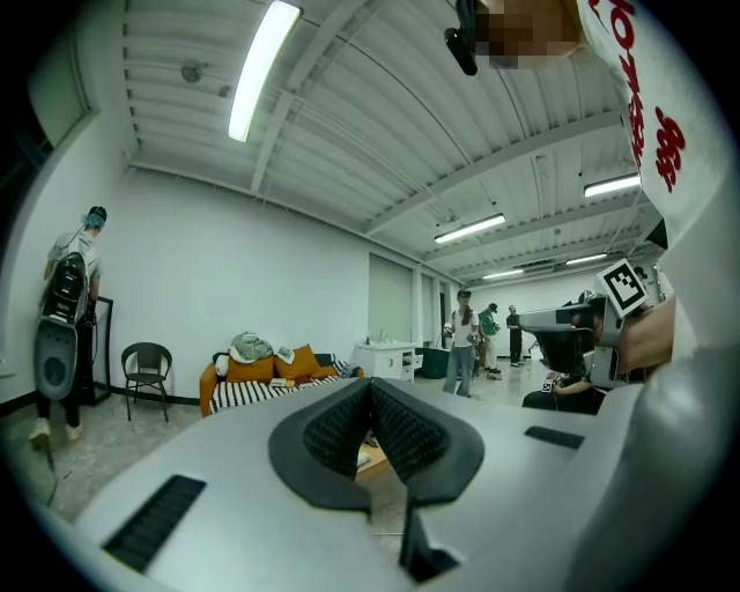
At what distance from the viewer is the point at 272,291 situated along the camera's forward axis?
2.181 m

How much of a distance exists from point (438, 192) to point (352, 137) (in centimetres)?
125.8

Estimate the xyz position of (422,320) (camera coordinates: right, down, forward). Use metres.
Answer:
(1.426, 0.740, 4.575)

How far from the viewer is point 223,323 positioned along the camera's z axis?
1732 millimetres

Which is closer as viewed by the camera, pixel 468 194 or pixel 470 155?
pixel 470 155

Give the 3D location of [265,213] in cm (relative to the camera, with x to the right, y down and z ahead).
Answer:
(-151.2, -116.6, 221.5)

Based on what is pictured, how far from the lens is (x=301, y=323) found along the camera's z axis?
2.377 meters

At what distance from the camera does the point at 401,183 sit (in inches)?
84.33

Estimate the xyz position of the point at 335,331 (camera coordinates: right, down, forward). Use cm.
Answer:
(-53.1, 60.2, 271.9)

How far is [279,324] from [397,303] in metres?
2.622

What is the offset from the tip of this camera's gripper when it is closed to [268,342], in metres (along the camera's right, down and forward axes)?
(-1.208, 0.539, 1.785)

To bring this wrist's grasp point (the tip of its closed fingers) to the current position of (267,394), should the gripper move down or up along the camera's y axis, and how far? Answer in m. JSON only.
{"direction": "down", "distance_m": 0.903}

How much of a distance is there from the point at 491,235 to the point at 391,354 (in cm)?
317.4

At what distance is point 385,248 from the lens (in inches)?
149.13

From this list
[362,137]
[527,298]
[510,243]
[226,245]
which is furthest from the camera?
[527,298]

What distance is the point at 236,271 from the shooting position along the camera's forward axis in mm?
1907

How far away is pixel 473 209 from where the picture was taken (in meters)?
2.541

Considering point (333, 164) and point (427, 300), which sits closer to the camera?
point (333, 164)

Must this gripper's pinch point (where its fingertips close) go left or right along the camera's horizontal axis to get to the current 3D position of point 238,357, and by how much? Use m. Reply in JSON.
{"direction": "left", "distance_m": 1.404}

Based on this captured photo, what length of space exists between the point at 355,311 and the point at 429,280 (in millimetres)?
3003

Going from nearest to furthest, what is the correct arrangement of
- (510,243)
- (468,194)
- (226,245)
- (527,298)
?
(226,245) → (468,194) → (510,243) → (527,298)

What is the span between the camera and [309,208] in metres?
2.462

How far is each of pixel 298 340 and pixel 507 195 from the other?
377.8 cm

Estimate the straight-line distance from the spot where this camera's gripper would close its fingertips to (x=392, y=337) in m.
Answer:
3.812

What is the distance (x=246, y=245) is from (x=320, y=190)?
1295 mm

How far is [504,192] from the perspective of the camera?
2033 millimetres

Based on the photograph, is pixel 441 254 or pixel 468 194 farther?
pixel 441 254
